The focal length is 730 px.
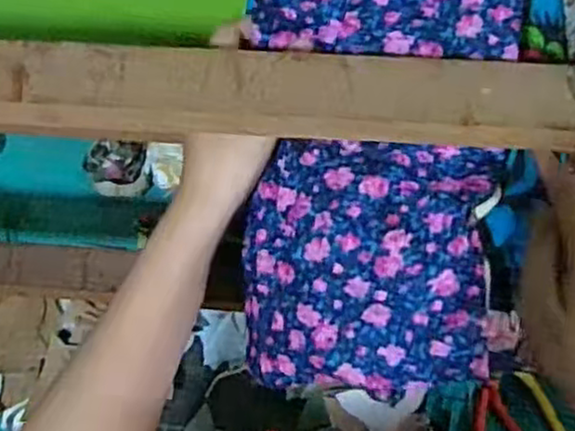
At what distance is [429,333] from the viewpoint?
35.7cm

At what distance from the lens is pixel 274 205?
405 millimetres

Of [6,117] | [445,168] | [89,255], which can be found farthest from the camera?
[89,255]

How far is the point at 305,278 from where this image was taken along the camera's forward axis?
38.1 cm

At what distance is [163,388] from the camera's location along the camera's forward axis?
15.76 inches

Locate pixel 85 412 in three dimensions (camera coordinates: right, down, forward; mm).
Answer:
(-105, 103, 378)

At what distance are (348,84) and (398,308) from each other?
0.374 ft

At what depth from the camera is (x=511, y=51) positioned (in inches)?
15.34

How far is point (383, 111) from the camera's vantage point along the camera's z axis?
0.360 metres

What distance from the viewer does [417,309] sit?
361 millimetres

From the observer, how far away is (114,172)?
0.845 m

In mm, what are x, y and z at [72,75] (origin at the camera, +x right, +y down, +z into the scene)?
(-105, -69, 353)

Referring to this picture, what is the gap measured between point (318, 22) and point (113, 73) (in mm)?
128

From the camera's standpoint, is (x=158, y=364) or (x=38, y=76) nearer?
(x=38, y=76)

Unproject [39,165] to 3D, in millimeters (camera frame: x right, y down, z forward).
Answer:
(-296, -59, 861)

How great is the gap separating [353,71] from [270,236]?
103mm

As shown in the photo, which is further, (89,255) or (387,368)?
(89,255)

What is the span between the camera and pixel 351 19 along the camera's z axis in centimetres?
40.6

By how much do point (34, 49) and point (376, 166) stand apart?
0.605 feet

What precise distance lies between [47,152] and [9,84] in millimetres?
528

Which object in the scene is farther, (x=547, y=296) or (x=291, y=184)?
(x=291, y=184)

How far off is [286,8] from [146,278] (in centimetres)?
17.3

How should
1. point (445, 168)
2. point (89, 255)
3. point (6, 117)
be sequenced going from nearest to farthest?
point (6, 117), point (445, 168), point (89, 255)
